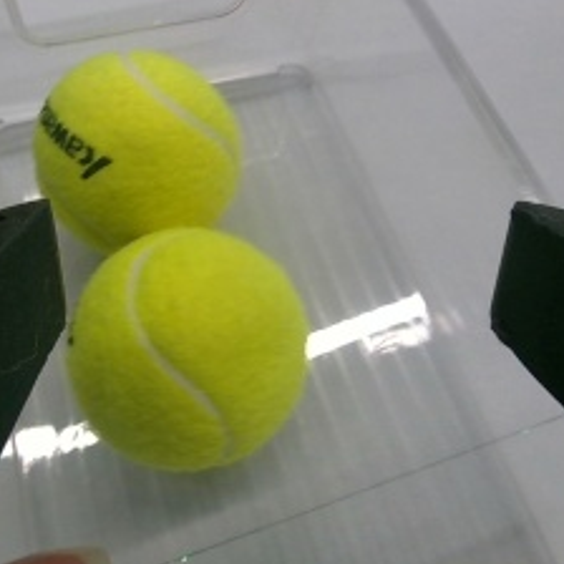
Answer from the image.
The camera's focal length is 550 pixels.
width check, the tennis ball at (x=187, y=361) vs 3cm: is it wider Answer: yes
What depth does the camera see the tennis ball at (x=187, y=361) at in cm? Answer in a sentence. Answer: It's roughly 13.1cm from the lens.
